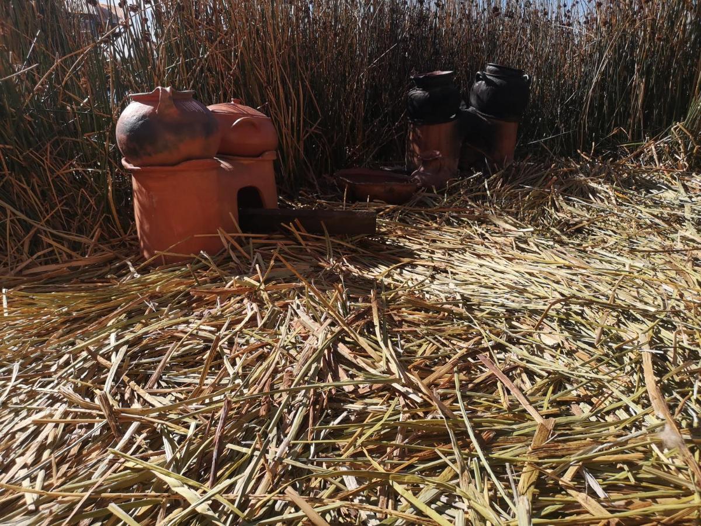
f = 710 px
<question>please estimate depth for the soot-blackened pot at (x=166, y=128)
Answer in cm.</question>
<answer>175.1</answer>
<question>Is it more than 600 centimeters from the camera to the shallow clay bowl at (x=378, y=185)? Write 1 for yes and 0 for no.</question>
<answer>0</answer>
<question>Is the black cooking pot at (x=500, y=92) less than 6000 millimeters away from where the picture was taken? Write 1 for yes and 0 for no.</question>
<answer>1</answer>
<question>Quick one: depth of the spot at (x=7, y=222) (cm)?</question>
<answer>195.7</answer>
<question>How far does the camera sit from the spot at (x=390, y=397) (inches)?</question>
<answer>53.2</answer>
